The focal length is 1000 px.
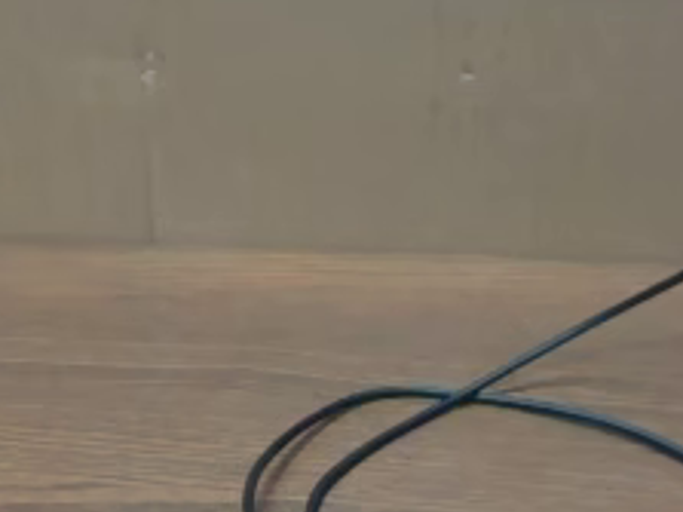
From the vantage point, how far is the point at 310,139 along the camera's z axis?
2.046 ft

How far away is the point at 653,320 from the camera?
22.13 inches

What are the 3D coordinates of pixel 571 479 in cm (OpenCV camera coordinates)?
(9.4, 9.4, 43.1)

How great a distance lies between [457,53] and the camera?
0.599 m

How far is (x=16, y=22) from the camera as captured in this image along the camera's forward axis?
608 mm

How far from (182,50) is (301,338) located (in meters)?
0.201

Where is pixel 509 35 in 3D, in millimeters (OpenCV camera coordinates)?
(95, -127, 593)

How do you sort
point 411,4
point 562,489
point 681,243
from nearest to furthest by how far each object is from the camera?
point 562,489, point 411,4, point 681,243

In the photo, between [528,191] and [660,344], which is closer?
[660,344]

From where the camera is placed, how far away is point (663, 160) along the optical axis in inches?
24.18

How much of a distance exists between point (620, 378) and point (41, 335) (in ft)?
0.993

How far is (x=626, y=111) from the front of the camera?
60.5 centimetres

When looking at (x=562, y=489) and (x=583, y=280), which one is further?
(x=583, y=280)

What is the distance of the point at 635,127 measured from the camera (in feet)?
1.994

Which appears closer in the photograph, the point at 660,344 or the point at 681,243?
the point at 660,344

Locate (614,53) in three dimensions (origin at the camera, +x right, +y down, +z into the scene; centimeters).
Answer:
(15.2, -11.5, 59.3)

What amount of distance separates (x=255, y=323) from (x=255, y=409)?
0.088 m

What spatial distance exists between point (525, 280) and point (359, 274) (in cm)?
9.7

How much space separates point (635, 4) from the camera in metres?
0.583

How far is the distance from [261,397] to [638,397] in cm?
17.8

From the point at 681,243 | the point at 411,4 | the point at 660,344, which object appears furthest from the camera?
the point at 681,243

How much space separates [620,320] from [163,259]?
276mm

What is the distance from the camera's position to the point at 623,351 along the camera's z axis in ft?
1.748
